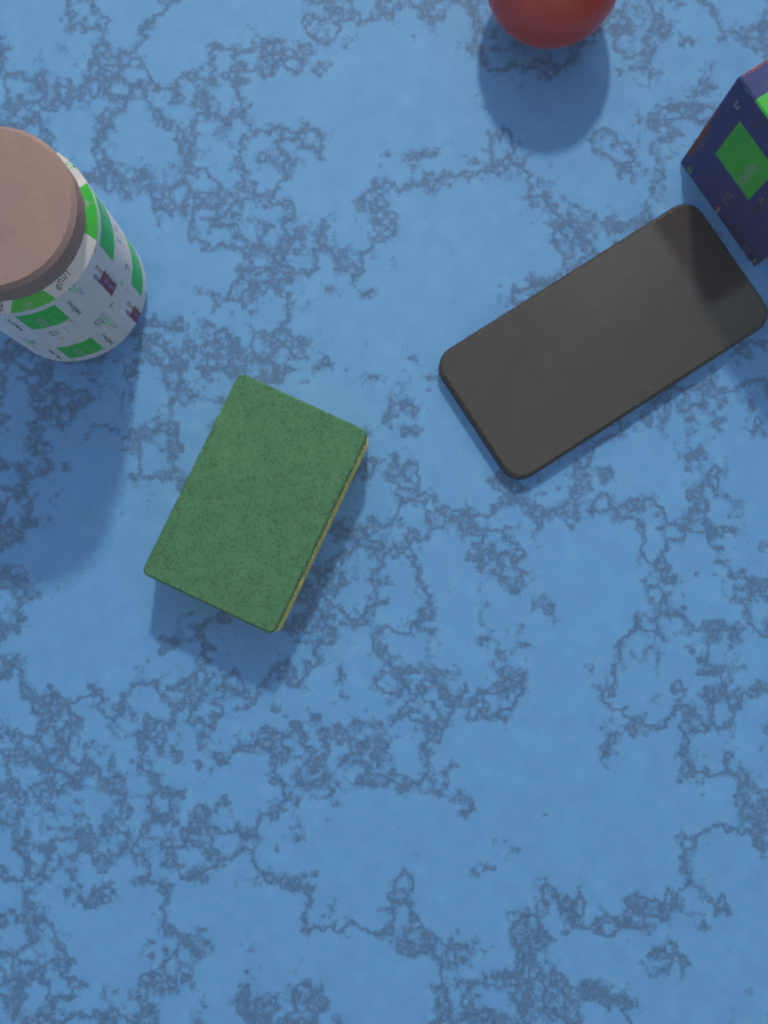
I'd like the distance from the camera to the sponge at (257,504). It's about 44.8 centimeters away.
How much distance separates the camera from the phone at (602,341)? Close to 47.5 centimeters.
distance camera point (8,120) Point (8,120) sits about 49.5 centimeters away.
